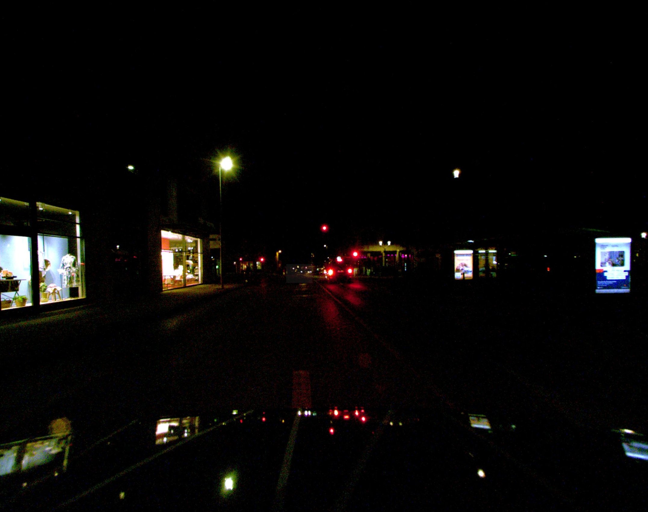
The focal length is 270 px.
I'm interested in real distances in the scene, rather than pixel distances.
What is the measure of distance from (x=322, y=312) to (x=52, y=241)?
10.0 metres

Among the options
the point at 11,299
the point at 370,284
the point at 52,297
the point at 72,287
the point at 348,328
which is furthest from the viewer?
the point at 370,284

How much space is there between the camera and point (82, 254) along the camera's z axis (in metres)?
9.45

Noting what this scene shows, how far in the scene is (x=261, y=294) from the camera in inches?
631

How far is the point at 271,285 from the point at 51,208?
1579 cm

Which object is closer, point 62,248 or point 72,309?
point 72,309

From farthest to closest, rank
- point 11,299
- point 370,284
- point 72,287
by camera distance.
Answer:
point 370,284
point 72,287
point 11,299

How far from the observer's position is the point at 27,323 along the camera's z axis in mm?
6879

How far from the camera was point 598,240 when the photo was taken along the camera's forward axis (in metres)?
10.1

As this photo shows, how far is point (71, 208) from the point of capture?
9.09 metres

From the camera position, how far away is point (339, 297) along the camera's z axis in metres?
13.8

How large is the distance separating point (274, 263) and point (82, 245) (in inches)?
2064

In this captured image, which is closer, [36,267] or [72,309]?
[36,267]

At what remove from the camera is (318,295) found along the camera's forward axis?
15.2m

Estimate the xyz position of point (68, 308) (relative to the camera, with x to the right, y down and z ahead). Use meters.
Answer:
(-8.87, 1.84, 8.75)

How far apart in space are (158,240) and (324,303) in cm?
1002

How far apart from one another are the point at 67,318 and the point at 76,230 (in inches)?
145

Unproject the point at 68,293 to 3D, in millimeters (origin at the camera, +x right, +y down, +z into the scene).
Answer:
(-10037, 1488, 9946)

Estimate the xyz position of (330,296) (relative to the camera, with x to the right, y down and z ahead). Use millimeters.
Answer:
(292, 2086, 13941)

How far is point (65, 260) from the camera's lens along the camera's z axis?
29.9 feet

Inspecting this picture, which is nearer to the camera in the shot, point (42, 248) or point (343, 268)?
point (42, 248)

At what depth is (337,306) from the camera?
10.7 m

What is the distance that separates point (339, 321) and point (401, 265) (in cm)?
3233
